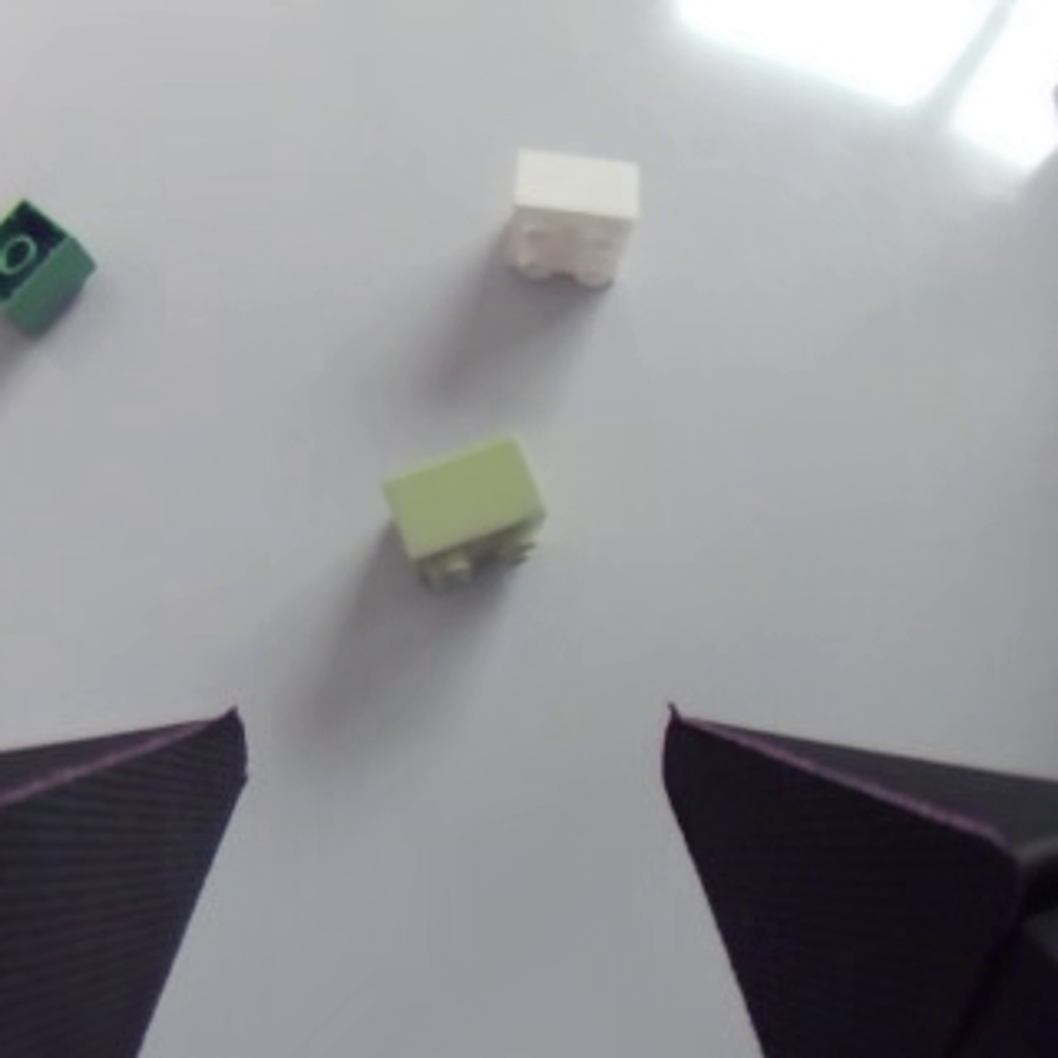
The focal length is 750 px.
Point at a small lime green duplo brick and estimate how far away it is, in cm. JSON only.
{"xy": [467, 507], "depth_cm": 15.9}
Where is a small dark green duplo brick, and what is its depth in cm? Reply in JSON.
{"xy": [24, 259], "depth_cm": 19.5}
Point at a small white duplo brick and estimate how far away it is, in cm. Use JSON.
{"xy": [573, 213], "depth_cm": 17.5}
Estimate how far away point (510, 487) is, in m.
0.16
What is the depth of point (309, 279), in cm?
20.5
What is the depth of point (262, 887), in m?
0.17
